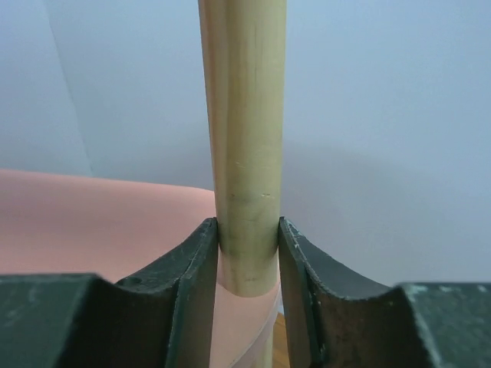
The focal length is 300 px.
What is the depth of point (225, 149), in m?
0.112
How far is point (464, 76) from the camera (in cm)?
20.0
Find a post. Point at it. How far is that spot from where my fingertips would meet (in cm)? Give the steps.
Where the fingertips would meet: pixel (248, 225), depth ≈ 14.9 cm
Post: pixel (242, 31), depth ≈ 9.0 cm
Ahead = object depth − fingertip depth = 9.0 − 14.9 = -5.9 cm
Right of the fingertips ≈ -0.1 cm
Down from the fingertips ≈ -6.6 cm
Total distance = √(ahead² + right² + down²) = √((-5.9)² + (-0.1)² + (-6.6)²) = 8.9 cm
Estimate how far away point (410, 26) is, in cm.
20.4
